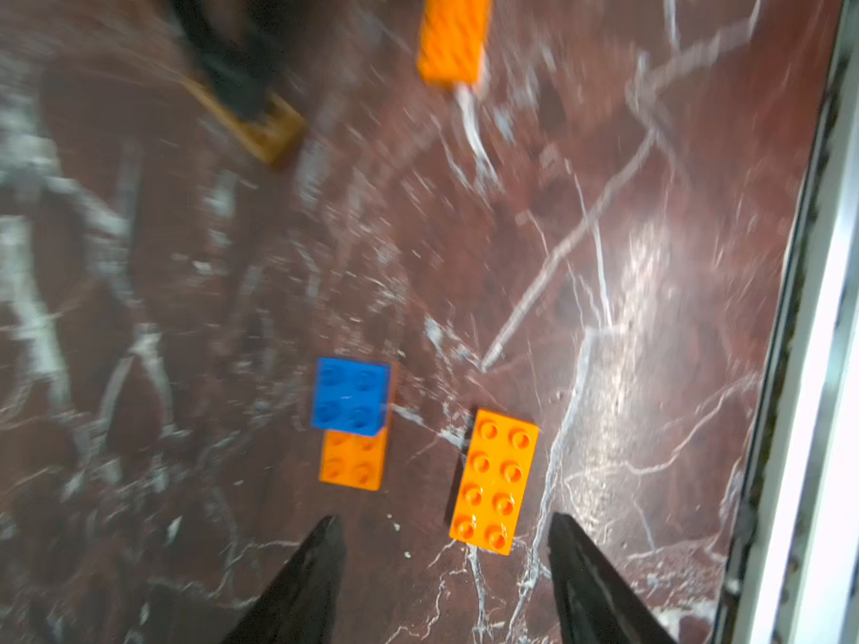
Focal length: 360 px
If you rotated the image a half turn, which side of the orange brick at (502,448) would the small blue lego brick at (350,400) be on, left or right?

right

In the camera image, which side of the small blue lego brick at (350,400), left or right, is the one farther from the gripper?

left

